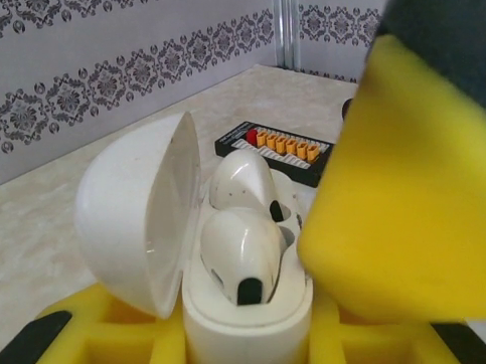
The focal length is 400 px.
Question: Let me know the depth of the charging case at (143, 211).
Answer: Its depth is about 5 cm.

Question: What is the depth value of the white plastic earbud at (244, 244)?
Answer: I'd say 6 cm.

